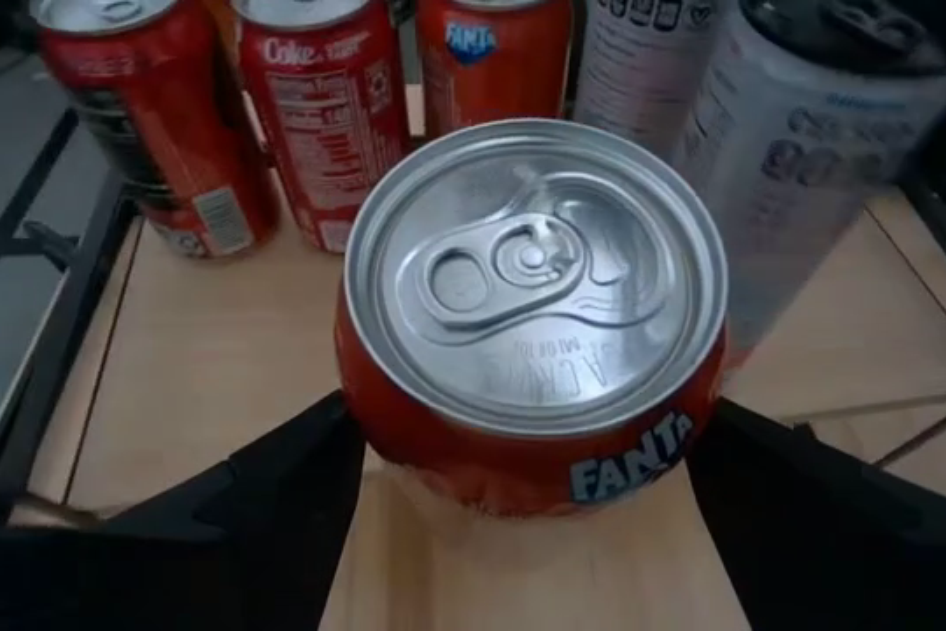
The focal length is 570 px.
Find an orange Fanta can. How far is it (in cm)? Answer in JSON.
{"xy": [533, 305], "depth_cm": 8.0}
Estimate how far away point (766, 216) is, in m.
0.165
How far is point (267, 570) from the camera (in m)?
0.066
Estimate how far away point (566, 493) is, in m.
0.077
